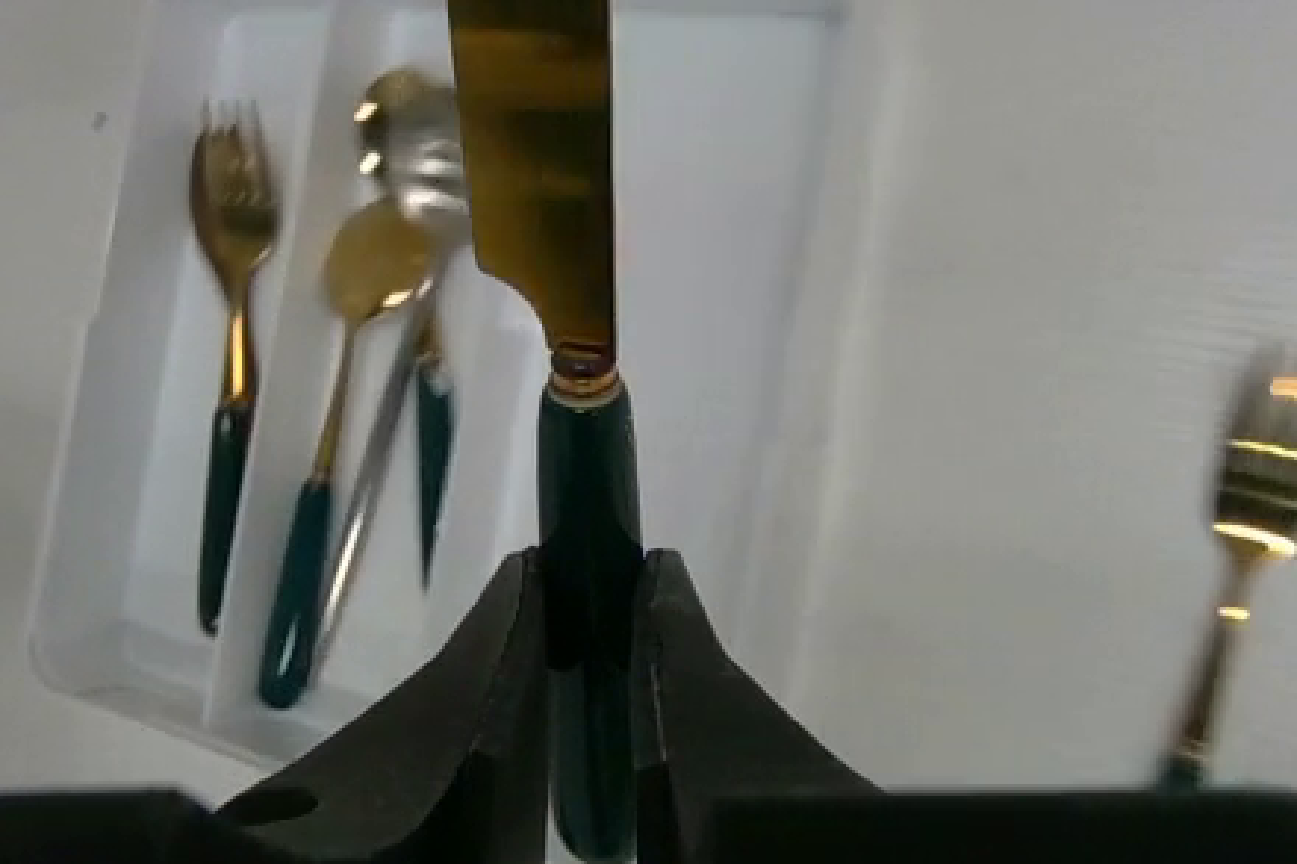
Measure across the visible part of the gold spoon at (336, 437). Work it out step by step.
Real size ≈ 17.8 cm
Endpoints: (270, 702), (395, 204)
Size in pixels = √((395 - 270)² + (702 - 204)²) = 513 px
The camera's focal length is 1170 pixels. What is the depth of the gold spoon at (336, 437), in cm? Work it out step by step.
Depth = focal length × real size / size in pixels = 1170 × 17.8 / 513 = 40.6 cm
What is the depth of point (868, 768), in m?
0.334
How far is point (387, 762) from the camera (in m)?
0.082
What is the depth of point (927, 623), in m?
0.330
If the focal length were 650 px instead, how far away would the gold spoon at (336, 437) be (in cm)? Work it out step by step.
Depth = focal length × real size / size in pixels = 650 × 17.8 / 513 = 22.6 cm
